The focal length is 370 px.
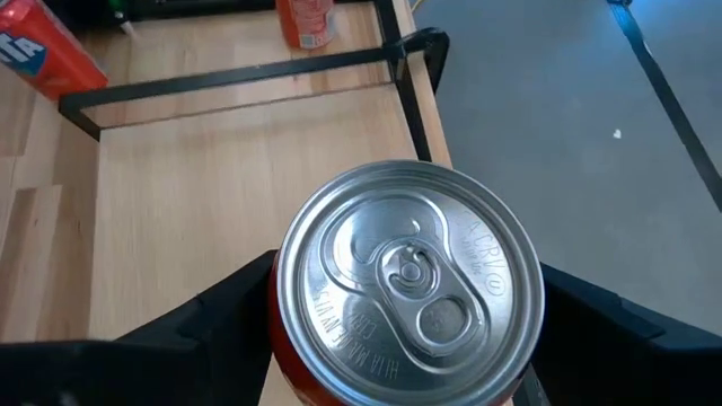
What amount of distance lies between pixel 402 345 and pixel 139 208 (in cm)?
20.6

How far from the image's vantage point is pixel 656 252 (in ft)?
4.080

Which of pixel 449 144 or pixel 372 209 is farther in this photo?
pixel 449 144

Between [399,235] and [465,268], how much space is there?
15 mm

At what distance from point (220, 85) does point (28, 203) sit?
1.005ft

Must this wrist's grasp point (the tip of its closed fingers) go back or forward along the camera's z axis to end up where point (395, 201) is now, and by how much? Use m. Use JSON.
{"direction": "back", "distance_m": 0.027}

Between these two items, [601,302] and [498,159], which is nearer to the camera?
[601,302]

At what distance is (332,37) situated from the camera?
0.450 metres

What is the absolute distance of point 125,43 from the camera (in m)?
0.445

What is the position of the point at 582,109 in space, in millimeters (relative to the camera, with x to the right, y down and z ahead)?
(857, -370, 1443)

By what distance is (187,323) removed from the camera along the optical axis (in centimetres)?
6.3

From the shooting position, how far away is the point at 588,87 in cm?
148.5

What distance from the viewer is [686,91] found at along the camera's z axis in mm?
1491

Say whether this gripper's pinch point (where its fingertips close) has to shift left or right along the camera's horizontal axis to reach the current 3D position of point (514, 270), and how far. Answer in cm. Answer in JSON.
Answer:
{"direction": "right", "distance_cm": 2.1}

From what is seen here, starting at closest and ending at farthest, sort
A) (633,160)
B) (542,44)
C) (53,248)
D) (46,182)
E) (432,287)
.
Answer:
(432,287)
(53,248)
(46,182)
(633,160)
(542,44)

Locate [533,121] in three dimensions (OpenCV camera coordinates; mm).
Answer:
(647, -319, 1421)

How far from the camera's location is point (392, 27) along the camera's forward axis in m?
0.451

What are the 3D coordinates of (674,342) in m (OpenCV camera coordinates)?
(0.049, 0.022, 0.058)

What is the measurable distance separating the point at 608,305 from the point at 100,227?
0.244 m

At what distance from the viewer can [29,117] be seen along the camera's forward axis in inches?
15.87

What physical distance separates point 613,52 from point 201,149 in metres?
1.868

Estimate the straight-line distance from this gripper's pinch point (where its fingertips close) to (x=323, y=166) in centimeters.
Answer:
13.0

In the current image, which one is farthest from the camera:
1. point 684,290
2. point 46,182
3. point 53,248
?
point 684,290

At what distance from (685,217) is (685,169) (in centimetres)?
19.7

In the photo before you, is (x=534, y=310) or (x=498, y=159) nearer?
(x=534, y=310)

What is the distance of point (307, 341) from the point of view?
0.210ft

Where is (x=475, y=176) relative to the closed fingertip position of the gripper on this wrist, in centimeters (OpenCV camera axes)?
(38.5, -11.5, 122.5)
